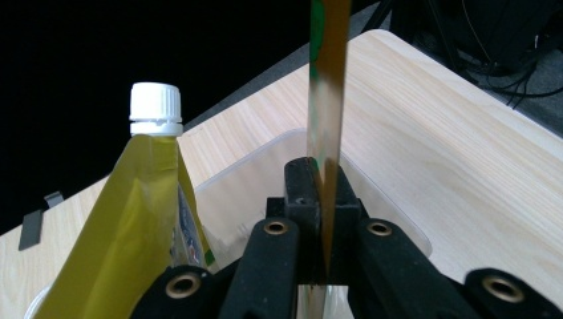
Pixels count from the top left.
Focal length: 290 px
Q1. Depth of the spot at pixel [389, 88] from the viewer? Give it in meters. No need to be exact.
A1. 0.35 meters

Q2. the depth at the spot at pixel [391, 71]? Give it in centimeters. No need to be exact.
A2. 37 centimeters

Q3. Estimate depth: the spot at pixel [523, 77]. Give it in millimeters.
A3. 1122 millimeters

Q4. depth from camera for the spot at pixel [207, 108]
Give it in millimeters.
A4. 1025 millimeters

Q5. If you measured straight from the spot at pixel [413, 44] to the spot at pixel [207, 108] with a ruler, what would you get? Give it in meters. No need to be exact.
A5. 0.97 meters

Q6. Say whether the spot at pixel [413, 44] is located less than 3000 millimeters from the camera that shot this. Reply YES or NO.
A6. YES

